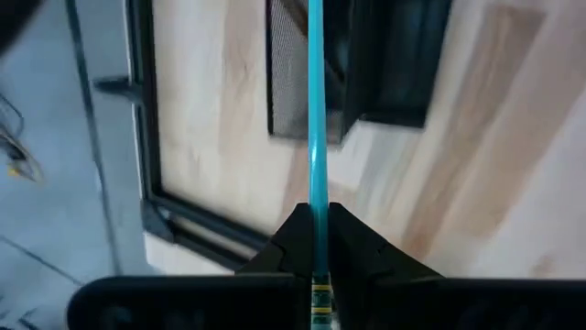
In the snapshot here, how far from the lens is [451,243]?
0.30m

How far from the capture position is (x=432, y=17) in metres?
0.23

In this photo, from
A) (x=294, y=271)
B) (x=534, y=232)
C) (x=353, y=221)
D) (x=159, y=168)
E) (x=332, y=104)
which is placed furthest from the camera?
(x=159, y=168)

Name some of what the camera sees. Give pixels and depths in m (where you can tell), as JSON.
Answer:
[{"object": "black mesh organizer", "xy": [366, 64]}, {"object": "thin teal pen", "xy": [317, 110], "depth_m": 0.107}]

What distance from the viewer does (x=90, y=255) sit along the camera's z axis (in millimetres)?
2519

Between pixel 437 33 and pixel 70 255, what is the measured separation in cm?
336.5

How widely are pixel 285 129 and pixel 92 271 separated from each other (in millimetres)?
3150

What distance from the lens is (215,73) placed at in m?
0.33

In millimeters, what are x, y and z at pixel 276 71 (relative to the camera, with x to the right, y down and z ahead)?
(-13, -66, 201)

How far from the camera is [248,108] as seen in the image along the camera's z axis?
327 mm

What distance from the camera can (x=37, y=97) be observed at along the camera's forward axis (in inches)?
73.54

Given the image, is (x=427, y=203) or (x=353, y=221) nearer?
(x=353, y=221)

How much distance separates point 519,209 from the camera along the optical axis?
0.26 metres

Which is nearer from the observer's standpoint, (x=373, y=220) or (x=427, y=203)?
(x=427, y=203)

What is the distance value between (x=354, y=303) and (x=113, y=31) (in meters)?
1.75

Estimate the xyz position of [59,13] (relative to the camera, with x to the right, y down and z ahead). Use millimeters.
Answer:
(-1208, -795, 1509)

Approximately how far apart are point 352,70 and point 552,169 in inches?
7.44

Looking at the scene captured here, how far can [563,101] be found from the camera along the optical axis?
218 millimetres
